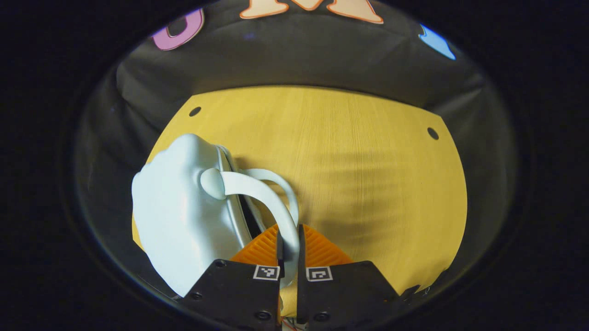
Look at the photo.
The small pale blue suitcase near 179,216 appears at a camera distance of 112 mm.
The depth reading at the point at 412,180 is 261 mm.
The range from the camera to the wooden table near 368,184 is 269 mm.
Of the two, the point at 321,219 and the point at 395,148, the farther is the point at 395,148.
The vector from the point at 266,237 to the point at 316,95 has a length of 433 mm.
